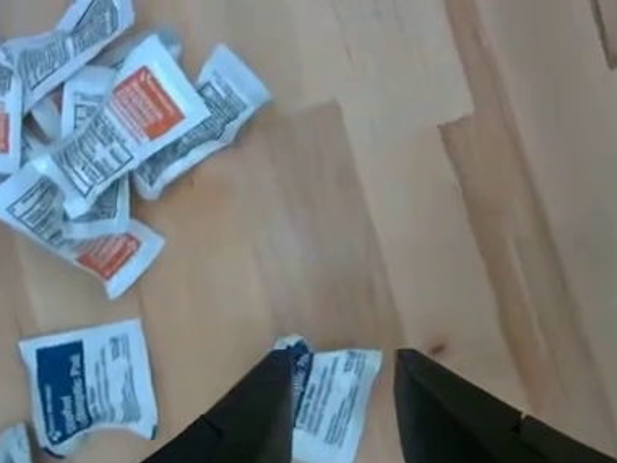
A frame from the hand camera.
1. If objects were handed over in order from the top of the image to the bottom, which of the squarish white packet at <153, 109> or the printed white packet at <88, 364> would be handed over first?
the squarish white packet
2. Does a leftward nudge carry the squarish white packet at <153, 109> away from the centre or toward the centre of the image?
away from the centre
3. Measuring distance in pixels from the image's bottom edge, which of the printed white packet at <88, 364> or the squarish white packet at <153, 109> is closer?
the printed white packet
